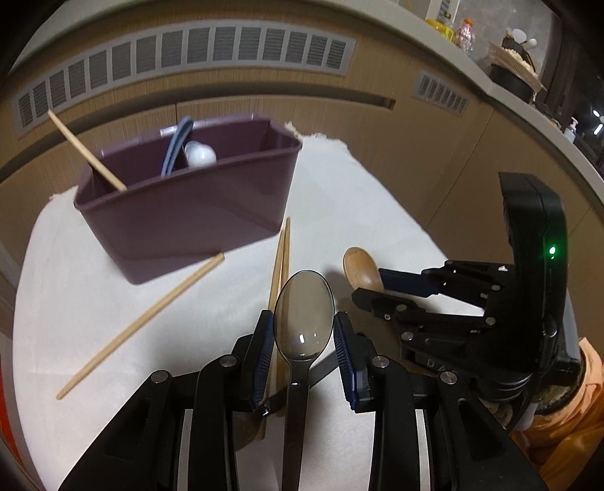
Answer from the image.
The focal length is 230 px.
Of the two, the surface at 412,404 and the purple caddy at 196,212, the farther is the purple caddy at 196,212.
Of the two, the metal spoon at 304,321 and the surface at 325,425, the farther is the surface at 325,425.
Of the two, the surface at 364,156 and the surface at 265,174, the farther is the surface at 364,156.
